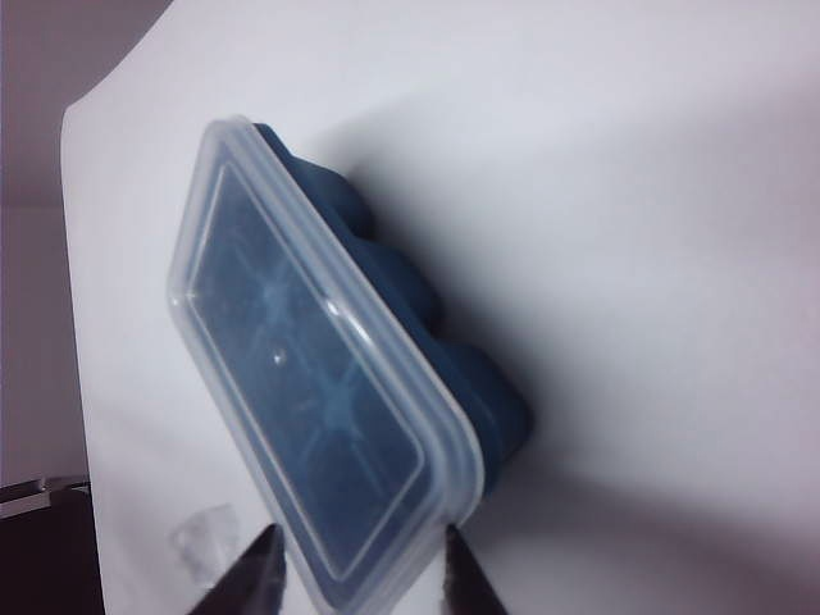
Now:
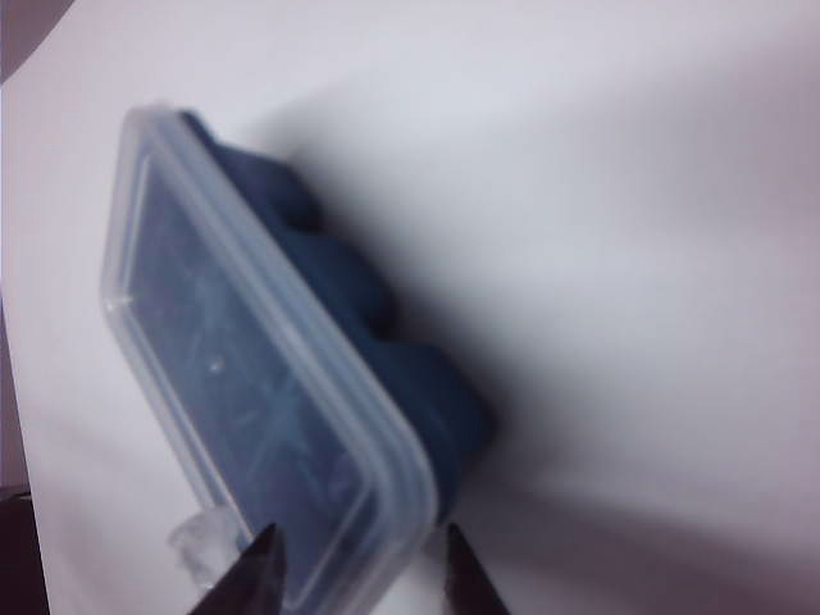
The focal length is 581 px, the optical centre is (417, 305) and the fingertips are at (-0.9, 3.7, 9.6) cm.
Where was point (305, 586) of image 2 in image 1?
[355, 558]
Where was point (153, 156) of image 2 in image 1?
[227, 166]
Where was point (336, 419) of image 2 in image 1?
[393, 404]
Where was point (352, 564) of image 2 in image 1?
[404, 534]
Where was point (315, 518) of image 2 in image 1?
[366, 496]
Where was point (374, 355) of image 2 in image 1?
[430, 350]
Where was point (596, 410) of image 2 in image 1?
[624, 406]
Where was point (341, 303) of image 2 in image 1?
[401, 303]
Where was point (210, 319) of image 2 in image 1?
[273, 314]
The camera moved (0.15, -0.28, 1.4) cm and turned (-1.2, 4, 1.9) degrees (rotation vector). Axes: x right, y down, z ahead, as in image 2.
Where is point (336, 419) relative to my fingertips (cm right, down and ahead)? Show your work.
Same point in image 1: (393, 404)
Lens distortion: small
Without the rotation = (393, 404) rotated by (1.2, -4, -1.9) degrees = (355, 393)
Disparity in y = 393 - 419 = -26 px
Pixels from centre = 393 - 305 = 88 px
Depth = (focal length * move down - pixels from centre * move ahead) / disparity = (581 * (-0.28) - 88 * 1.4) / (-26) = (-162.68 - 123.2) / (-26) = -285.88 / (-26) = 11.0 cm
Right of the camera = (x - centre x) * depth / focal length = (336 - 417) * 11.0 / 581 = -1.5 cm
Down from the camera = (y - centre y) * depth / focal length = (419 - 305) * 11.0 / 581 = 2.2 cm
Offset = (right, down, depth) - fingertips = (-1.5, 2.2, 11.0) - (-0.9, 3.7, 9.6) = (-0.6, -1.5, 1.4) cm
Between the fingers? no
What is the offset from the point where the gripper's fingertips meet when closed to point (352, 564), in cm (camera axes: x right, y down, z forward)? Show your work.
Same point in image 1: (404, 534)
Lens distortion: small
Without the rotation = (404, 534) rotated by (1.2, -4, -1.9) degrees = (371, 522)
Disparity in y = 522 - 564 = -42 px
Pixels from centre = 522 - 305 = 217 px
Depth = (focal length * move down - pixels from centre * move ahead) / disparity = (581 * (-0.28) - 217 * 1.4) / (-42) = (-162.68 - 303.8) / (-42) = -466.48 / (-42) = 11.1 cm
Right of the camera = (x - centre x) * depth / focal length = (352 - 417) * 11.1 / 581 = -1.2 cm
Down from the camera = (y - centre y) * depth / focal length = (564 - 305) * 11.1 / 581 = 4.9 cm
Offset = (right, down, depth) - fingertips = (-1.2, 4.9, 11.1) - (-0.9, 3.7, 9.6) = (-0.3, 1.2, 1.5) cm
Between the fingers? no
